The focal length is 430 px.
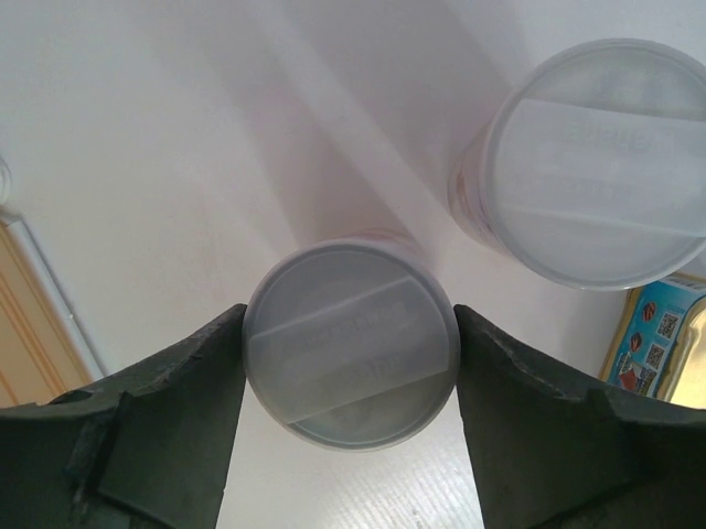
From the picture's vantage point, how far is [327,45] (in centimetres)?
23.5

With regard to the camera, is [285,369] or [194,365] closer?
[194,365]

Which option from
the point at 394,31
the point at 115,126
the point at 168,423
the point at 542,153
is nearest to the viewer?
the point at 168,423

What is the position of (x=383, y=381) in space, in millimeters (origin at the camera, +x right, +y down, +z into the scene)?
(8, 35, 127)

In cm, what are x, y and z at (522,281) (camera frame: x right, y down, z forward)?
(9.1, 0.9, 23.7)

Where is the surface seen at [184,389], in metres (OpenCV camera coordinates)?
(-0.033, 0.024, 0.082)

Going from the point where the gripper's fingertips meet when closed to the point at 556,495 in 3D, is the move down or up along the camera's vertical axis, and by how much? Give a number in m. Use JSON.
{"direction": "down", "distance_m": 0.021}

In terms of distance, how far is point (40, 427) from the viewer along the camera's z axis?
0.144 ft

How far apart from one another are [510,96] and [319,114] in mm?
144

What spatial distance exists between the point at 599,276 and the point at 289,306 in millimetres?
88

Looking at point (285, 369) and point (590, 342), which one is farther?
point (590, 342)

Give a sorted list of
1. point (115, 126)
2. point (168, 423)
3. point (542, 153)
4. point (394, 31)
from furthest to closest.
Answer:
point (115, 126) > point (394, 31) > point (542, 153) > point (168, 423)

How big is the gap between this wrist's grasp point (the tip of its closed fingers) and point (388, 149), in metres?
0.121

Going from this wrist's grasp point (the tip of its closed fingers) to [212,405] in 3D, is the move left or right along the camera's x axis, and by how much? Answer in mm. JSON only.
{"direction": "left", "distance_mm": 30}

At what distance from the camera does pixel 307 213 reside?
0.811 feet

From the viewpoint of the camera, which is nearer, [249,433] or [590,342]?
[590,342]

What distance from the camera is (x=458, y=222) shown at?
0.727 ft

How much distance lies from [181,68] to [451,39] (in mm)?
153

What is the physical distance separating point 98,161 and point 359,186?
0.160 meters

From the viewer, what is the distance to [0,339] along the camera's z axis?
22.9 cm

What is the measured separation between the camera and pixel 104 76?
0.828 ft

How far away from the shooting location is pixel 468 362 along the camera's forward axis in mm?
117

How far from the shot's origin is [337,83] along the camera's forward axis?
0.237 meters

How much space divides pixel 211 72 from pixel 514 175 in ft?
0.653

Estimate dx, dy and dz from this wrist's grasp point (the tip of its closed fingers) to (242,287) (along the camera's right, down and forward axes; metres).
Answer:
(-0.066, -0.003, 0.107)

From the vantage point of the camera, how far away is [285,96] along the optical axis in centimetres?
24.1

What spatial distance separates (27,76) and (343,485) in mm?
315
